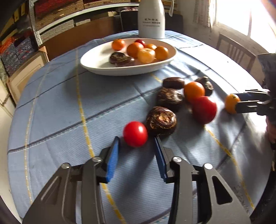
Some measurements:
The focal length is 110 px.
Checking pixel (x=136, y=96) against the red apple at (x=204, y=110), the farther from the camera turns out to be pixel (x=136, y=96).
Pixel (x=199, y=32) has a depth from the camera of 966 millimetres.
The camera sees the small red tomato at (x=135, y=134) at a depth of 108 millimetres.
The depth of pixel (x=113, y=94) is 186 millimetres.
